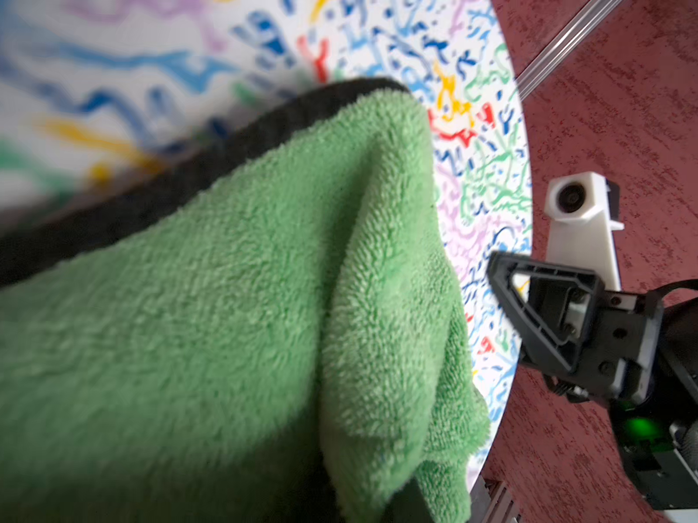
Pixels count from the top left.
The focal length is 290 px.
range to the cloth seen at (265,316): 6.6 cm.
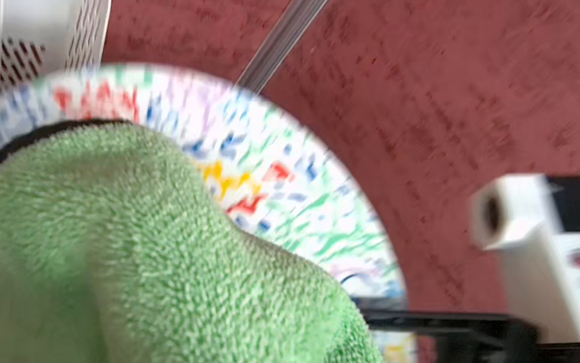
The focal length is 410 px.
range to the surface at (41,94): 19.2 cm.
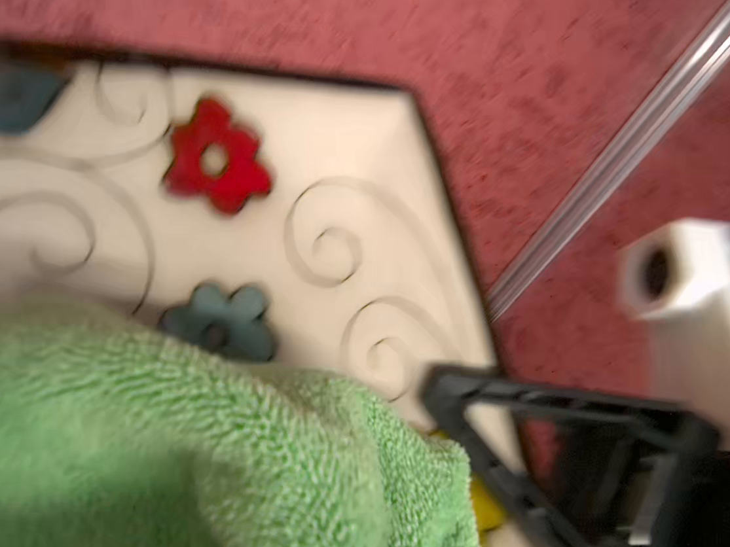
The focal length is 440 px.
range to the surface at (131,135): 14.1 cm.
